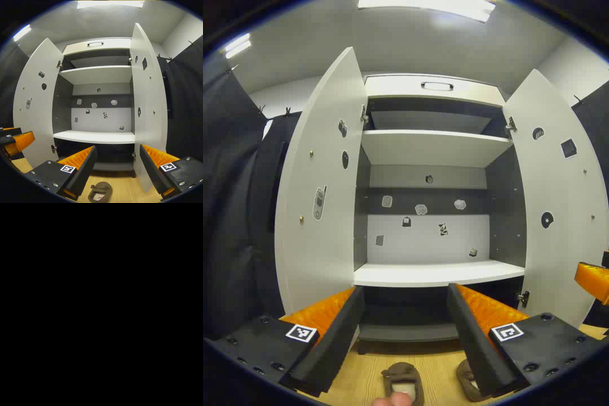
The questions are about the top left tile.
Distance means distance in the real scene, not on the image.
the point at [178, 67] → the point at [41, 93] length: 147.3 cm
the point at [63, 154] → the point at [56, 76] length: 65.5 cm
the point at [183, 77] → the point at [116, 72] length: 91.1 cm
lens-to-point at [178, 67] distance: 79.2 cm
distance camera to the point at [56, 76]: 55.8 cm
lens-to-point at [41, 93] distance: 43.2 cm
depth to the point at [183, 77]: 72.6 cm
depth reading for the point at [116, 72]: 58.6 cm
